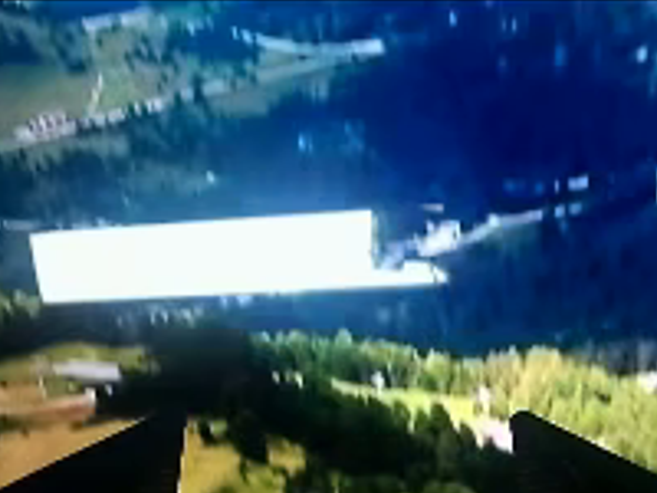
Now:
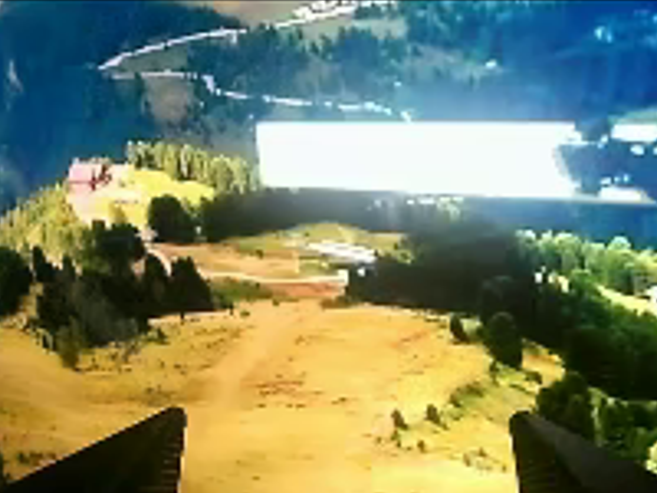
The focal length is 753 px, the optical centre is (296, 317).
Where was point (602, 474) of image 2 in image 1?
on the gripper
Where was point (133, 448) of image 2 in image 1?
on the gripper
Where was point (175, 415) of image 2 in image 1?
on the gripper
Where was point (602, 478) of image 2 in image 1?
on the gripper
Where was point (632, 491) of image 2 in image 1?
on the gripper
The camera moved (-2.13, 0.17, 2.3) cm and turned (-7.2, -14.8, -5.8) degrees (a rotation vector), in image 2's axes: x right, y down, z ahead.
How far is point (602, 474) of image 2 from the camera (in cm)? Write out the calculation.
Match in image 1: it moves with the camera, so can't triangulate
Depth by eye ≈ 13.2 cm
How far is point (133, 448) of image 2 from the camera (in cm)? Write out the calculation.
Match in image 1: it moves with the camera, so can't triangulate
Depth by eye ≈ 14.2 cm
